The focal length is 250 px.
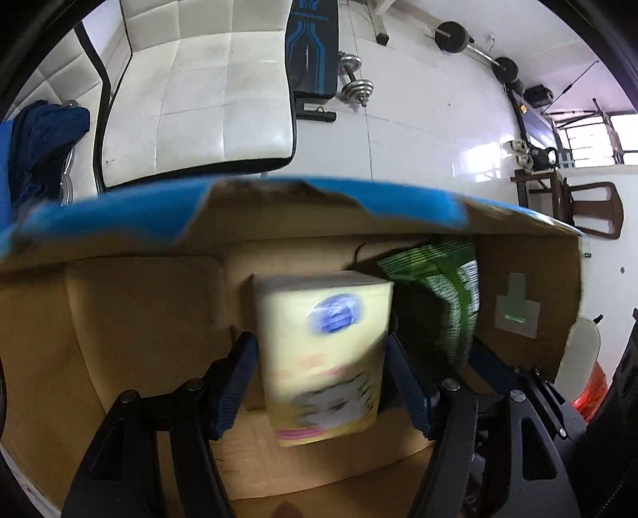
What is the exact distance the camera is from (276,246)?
0.464 feet

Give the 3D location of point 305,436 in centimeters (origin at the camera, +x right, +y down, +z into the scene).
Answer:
(-0.7, 9.1, 11.4)

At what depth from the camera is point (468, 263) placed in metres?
0.139

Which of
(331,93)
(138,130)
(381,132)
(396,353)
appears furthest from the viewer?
(381,132)

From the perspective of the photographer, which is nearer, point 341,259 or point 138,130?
point 341,259

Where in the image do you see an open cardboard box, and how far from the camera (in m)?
[140,319], 0.123 m

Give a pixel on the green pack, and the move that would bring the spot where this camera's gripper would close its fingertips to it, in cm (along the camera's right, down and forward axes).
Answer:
(447, 287), offset (7.3, -2.6, -0.5)

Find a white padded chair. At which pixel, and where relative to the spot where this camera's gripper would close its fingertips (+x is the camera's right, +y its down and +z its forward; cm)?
(199, 92), offset (-24.5, -40.6, 22.4)

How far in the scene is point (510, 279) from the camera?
0.479 feet

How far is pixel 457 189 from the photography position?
3.646ft

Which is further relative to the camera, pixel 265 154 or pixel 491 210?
pixel 265 154

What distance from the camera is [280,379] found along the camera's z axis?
108mm

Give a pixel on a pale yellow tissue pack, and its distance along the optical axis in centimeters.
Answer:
[325,351], 11.2 centimeters

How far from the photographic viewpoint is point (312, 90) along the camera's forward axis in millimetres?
729

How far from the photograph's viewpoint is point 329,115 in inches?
32.30

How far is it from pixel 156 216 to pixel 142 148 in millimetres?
475

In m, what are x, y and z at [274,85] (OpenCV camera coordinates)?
(-0.094, -0.397, 0.399)

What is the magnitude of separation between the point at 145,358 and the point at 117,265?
64 millimetres

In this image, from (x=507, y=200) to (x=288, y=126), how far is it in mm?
1670

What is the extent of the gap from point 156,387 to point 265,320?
0.109 metres

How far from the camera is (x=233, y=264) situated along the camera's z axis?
0.446 ft

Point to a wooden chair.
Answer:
(590,207)
